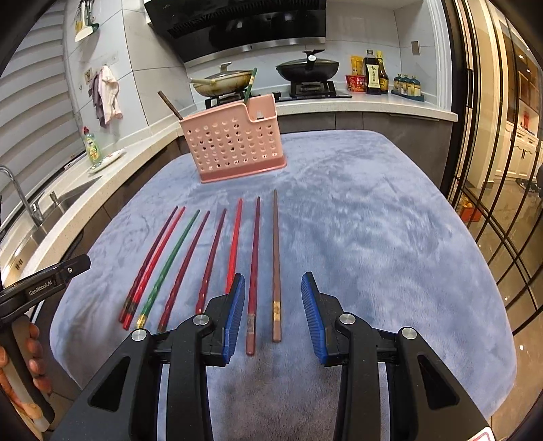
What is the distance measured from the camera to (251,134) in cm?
35.9

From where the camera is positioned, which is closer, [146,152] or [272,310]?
[272,310]

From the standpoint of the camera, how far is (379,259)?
0.669ft

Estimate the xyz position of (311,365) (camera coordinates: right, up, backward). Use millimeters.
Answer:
(31, -111, -141)

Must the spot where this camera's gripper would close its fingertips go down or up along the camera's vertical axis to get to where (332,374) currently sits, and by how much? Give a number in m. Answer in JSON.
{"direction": "down", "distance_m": 0.079}

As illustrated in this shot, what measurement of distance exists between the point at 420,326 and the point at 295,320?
0.12 meters

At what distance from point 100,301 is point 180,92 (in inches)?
50.48

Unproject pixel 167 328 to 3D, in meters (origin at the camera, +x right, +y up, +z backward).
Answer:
(-0.113, -0.108, -0.186)

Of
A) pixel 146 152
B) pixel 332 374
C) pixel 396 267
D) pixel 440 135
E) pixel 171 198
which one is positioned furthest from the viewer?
pixel 440 135

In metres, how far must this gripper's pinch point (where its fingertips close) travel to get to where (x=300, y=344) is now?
0.07

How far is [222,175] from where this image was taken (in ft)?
1.37

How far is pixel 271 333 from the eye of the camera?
0.17 meters

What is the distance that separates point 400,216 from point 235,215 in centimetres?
23.9

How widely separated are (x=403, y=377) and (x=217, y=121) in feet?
1.33

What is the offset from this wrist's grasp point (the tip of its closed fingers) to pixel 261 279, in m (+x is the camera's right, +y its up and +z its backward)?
(-0.014, -0.018, -0.089)

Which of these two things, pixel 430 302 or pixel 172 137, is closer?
pixel 430 302

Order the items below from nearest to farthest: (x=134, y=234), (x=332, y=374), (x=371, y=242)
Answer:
(x=332, y=374), (x=371, y=242), (x=134, y=234)

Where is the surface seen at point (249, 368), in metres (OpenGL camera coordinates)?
(-0.020, -0.118, -0.148)

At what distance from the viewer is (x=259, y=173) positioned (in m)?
0.41

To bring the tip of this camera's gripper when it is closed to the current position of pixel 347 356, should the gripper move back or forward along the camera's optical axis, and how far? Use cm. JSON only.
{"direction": "back", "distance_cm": 6.8}

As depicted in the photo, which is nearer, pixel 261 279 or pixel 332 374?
pixel 332 374

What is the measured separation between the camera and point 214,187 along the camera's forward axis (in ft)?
1.31

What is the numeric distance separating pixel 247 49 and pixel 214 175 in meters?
1.09

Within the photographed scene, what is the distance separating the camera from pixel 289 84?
1109 millimetres

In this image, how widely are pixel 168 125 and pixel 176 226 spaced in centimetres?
88.7

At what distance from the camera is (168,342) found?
0.220 ft

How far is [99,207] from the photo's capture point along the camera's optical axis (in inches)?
16.24
